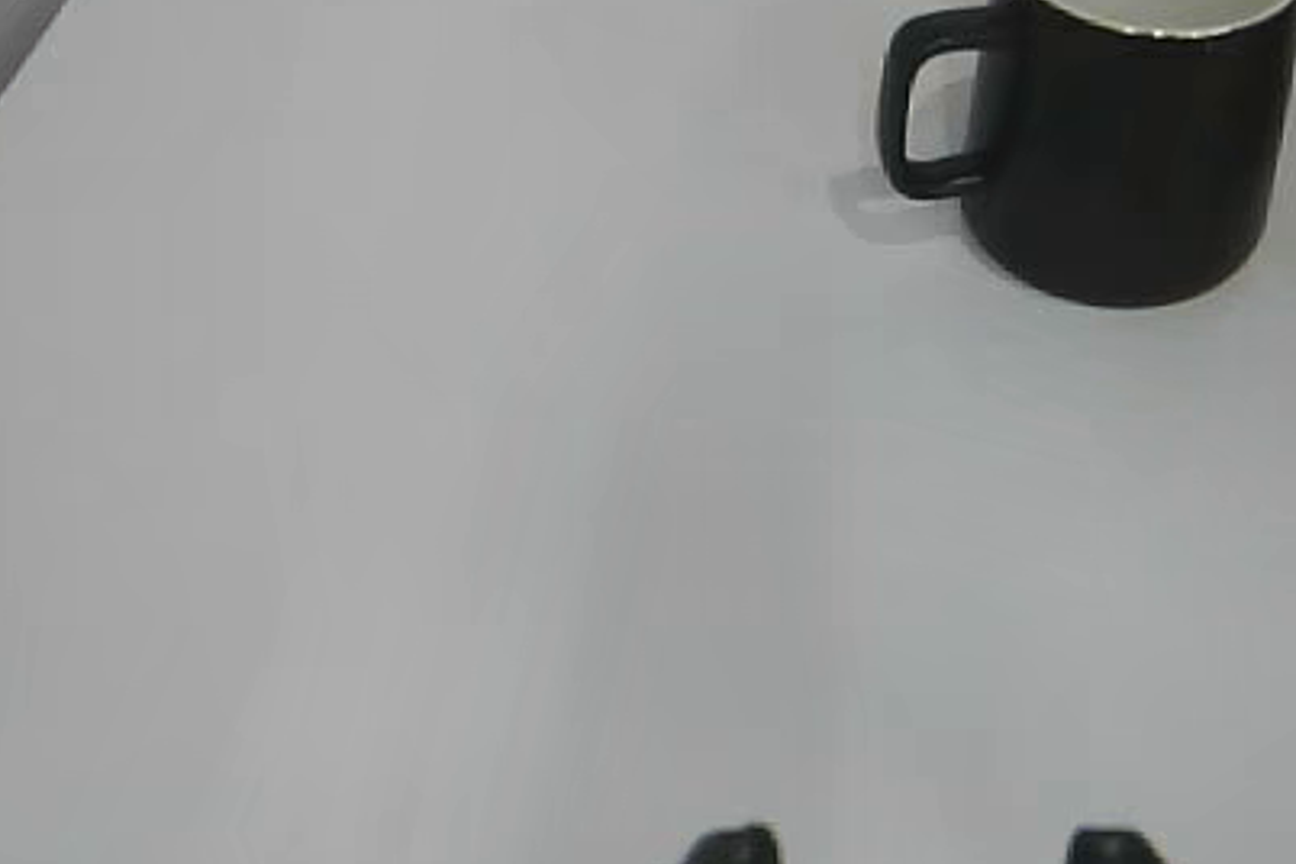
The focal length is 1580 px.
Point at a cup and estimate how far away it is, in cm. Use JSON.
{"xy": [1136, 185], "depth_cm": 41.0}
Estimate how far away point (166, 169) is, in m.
0.472
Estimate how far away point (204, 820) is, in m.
0.326
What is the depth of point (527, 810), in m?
0.330
